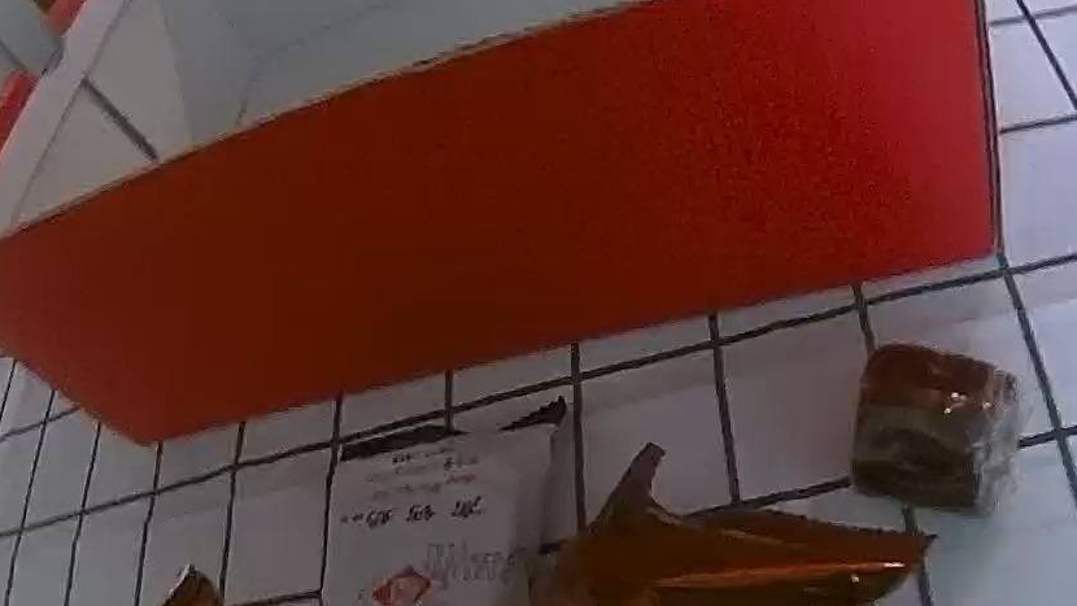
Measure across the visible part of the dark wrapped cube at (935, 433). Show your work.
Real size ≈ 3.4 cm
Edge pixels: (923, 509), (949, 351)
Apparent size = √((949 − 923)² + (509 − 351)²) = 160 px
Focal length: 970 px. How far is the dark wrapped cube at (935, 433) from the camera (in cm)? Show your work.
Distance from the camera = focal length × real size ÷ apparent size = 970 × 3.4 ÷ 160 = 20.6 cm
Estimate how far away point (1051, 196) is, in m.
0.241
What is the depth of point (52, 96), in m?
0.261
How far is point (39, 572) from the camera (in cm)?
28.6
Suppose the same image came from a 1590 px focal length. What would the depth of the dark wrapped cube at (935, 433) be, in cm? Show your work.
Distance from the camera = focal length × real size ÷ apparent size = 1590 × 3.4 ÷ 160 = 33.8 cm
